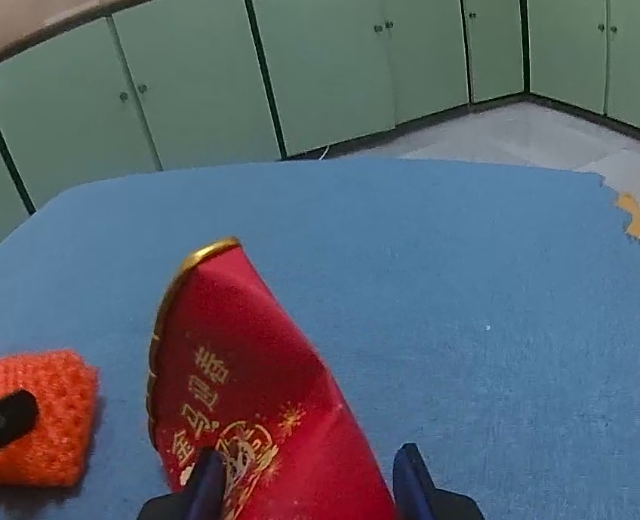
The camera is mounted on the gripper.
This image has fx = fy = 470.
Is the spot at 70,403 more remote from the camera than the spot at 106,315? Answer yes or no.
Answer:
No
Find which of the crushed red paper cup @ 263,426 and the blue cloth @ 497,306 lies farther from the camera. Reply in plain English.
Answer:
It would be the blue cloth.
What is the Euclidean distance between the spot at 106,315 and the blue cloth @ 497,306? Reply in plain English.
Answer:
About 216 millimetres, straight-line.
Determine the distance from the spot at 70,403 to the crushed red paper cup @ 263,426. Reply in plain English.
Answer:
About 104 millimetres.
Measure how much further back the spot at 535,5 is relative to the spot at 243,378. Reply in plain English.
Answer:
1713 millimetres, approximately.
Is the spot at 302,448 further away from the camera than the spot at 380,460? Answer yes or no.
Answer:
No
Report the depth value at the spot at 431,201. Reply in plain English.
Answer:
291 millimetres from the camera.
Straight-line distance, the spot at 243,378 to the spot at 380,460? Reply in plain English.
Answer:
approx 75 millimetres
